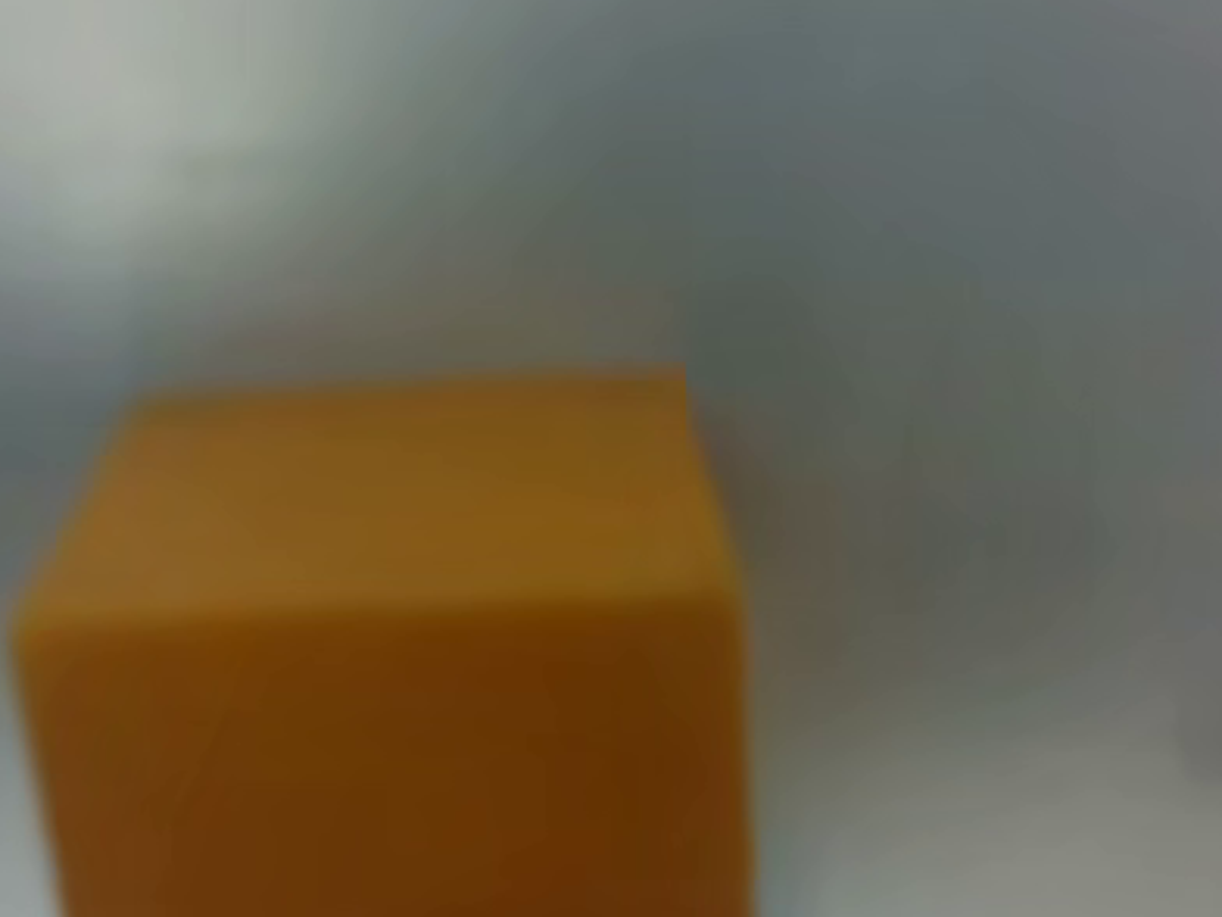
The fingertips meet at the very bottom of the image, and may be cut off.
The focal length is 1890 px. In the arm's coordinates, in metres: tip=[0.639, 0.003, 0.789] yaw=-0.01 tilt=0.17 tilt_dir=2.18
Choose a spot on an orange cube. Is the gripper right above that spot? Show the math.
Orange cube: at (403, 747)
Going straight down, the gripper lands at: (434, 888)
Offset right in the picture ≈ -0.002 m
Offset up in the picture ≈ 0.010 m
Picture right, in the arm's axes = (cos(yaw), sin(yaw)) = (cos(-0.01), sin(-0.01)) = (1.000, -0.010)
Picture up, in the arm's axes = (-sin(yaw), cos(yaw)) = (0.010, 1.000)
Move = offset right * picture right + offset up * picture up = -0.002 * (1.000, -0.010) + 0.010 * (0.010, 1.000) = (-0.002, 0.010) m
Goal = tip + move = (0.639, 0.003) + (-0.002, 0.010) = (0.637, 0.013) m
Length of the move = sqrt((-0.002)^2 + 0.010^2) = 0.010 m
Lined up (within 0.02 m)? 0.010 < 0.02, so yes
